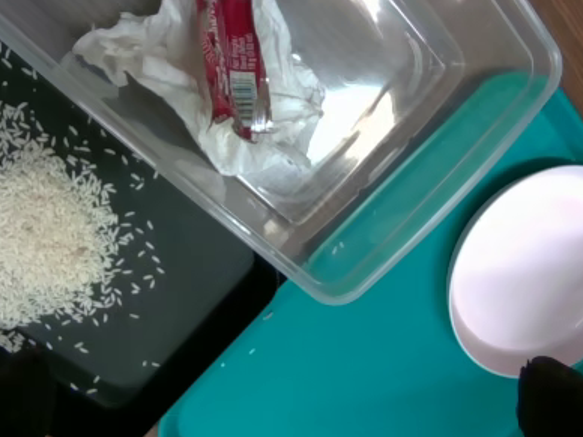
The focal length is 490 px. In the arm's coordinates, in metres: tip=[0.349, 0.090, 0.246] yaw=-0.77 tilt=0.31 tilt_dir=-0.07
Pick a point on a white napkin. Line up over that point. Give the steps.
White napkin: pixel (148, 48)
Where the gripper would land: (204, 166)
Offset right in the picture ≈ -0.029 m
Offset up in the picture ≈ 0.070 m
Picture right, in the arm's axes = (cos(yaw), sin(yaw)) = (cos(-0.77), sin(-0.77)) = (0.718, -0.696)
Picture up, in the arm's axes = (-sin(yaw), cos(yaw)) = (0.696, 0.718)
Move = offset right × picture right + offset up × picture up = -0.029 × (0.718, -0.696) + 0.070 × (0.696, 0.718) = (0.028, 0.070) m
Goal = tip + move = (0.349, 0.090) + (0.028, 0.070) = (0.377, 0.160) m
Distance to move = √(0.028² + 0.070²) = 0.075 m
Lined up already (within 0.02 m)? 0.075 ≥ 0.02, so no
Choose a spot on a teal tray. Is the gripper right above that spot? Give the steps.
Teal tray: pixel (344, 388)
Where the gripper would land: (204, 166)
Offset right in the picture ≈ 0.109 m
Offset up in the picture ≈ -0.198 m
Picture right, in the arm's axes = (cos(yaw), sin(yaw)) = (cos(-0.77), sin(-0.77)) = (0.718, -0.696)
Picture up, in the arm's axes = (-sin(yaw), cos(yaw)) = (0.696, 0.718)
Move = offset right × picture right + offset up × picture up = 0.109 × (0.718, -0.696) + (-0.198) × (0.696, 0.718) = (-0.060, -0.218) m
Goal = tip + move = (0.349, 0.090) + (-0.060, -0.218) = (0.289, -0.128) m
Distance to move = √((-0.060)² + (-0.218)²) = 0.226 m
Lined up (within 0.02 m)? 0.226 ≥ 0.02, so no
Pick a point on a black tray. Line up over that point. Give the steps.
Black tray: pixel (101, 421)
Where the gripper would land: (204, 166)
Offset right in the picture ≈ -0.081 m
Offset up in the picture ≈ -0.192 m
Picture right, in the arm's axes = (cos(yaw), sin(yaw)) = (cos(-0.77), sin(-0.77)) = (0.718, -0.696)
Picture up, in the arm's axes = (-sin(yaw), cos(yaw)) = (0.696, 0.718)
Move = offset right × picture right + offset up × picture up = -0.081 × (0.718, -0.696) + (-0.192) × (0.696, 0.718) = (-0.192, -0.081) m
Goal = tip + move = (0.349, 0.090) + (-0.192, -0.081) = (0.157, 0.009) m
Distance to move = √((-0.192)² + (-0.081)²) = 0.208 m
Lined up already (within 0.02 m)? 0.208 ≥ 0.02, so no
